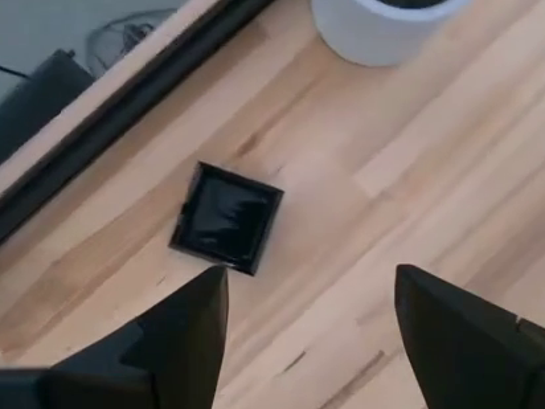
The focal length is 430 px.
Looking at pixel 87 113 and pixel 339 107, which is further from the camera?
pixel 339 107

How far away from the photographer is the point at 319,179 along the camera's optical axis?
0.311m

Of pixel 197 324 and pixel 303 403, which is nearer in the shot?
pixel 197 324

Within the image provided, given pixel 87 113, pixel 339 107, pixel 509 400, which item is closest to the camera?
pixel 509 400

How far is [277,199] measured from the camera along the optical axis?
296 mm

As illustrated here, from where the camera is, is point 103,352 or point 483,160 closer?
point 103,352

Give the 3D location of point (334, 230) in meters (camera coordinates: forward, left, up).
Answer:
(0.310, -0.045, -0.019)

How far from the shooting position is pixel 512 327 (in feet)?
0.226

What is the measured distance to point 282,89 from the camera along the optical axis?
1.026 feet

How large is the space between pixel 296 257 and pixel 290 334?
5.5 cm

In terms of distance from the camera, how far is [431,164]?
31.5cm

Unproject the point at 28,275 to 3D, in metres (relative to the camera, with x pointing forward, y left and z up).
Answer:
(0.300, 0.172, -0.050)

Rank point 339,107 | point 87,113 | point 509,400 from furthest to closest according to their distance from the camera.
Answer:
point 339,107 → point 87,113 → point 509,400

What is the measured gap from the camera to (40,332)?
0.298 meters

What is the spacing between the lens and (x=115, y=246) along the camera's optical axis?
0.303 metres

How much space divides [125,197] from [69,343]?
0.110 meters

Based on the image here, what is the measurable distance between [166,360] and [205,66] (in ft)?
0.915

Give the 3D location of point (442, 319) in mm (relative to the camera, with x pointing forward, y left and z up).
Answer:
(79, -32, -22)

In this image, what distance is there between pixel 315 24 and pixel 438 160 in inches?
5.31

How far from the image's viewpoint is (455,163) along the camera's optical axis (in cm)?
31.6

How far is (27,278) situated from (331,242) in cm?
21.7

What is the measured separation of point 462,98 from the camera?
31.8cm

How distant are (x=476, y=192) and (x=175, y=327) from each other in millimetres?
299
